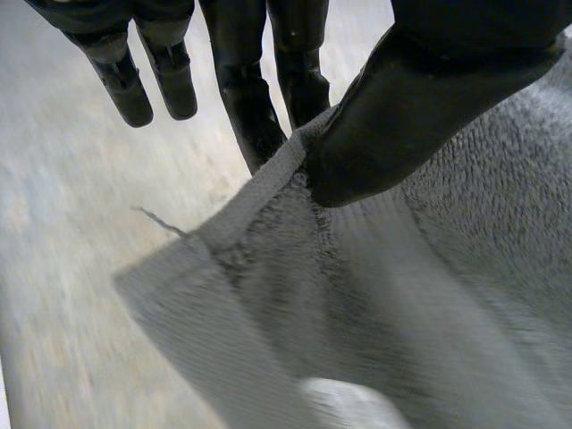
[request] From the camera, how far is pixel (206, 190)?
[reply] 66.9 centimetres.
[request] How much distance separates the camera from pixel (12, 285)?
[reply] 58.7 centimetres.
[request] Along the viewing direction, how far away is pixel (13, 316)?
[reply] 56.8 centimetres.
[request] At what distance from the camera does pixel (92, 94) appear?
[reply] 73.6 centimetres.
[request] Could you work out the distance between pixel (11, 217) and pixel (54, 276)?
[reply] 14.7 centimetres.
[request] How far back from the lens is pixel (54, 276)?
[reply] 59.8 centimetres.
